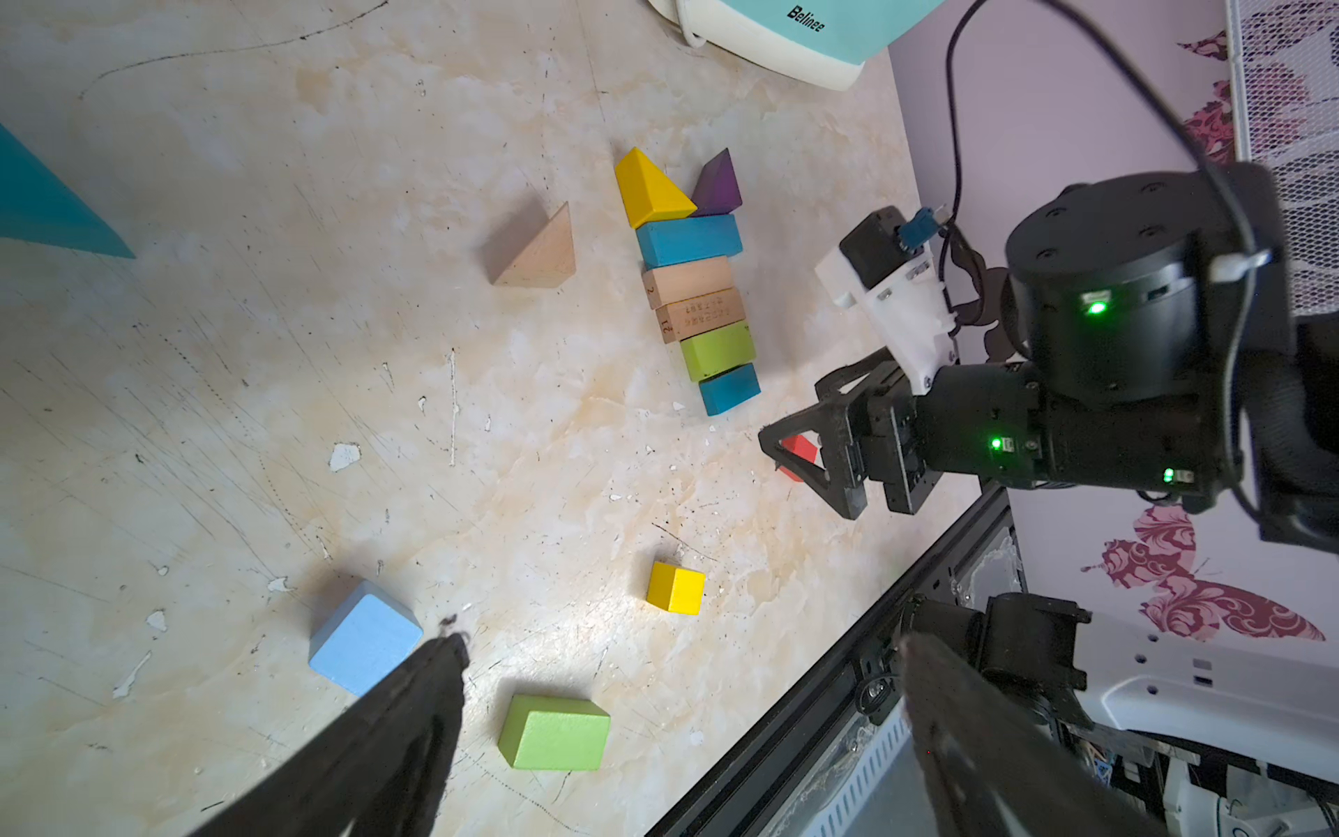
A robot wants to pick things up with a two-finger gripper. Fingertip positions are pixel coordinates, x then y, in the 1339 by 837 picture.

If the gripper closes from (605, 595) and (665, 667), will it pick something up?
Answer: No

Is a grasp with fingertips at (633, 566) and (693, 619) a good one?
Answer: Yes

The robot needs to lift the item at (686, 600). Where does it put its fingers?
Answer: [[637, 553], [692, 624]]

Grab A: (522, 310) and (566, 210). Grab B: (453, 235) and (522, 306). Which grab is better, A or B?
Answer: A

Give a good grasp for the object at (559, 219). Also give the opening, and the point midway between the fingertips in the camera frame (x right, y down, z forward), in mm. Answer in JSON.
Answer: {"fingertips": [[509, 232], [573, 298]], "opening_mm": 49, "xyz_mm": [-78, -75, 280]}

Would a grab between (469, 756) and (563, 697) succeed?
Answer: No

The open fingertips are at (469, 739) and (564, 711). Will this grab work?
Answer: No

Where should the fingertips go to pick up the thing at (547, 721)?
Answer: [[538, 778], [565, 675]]

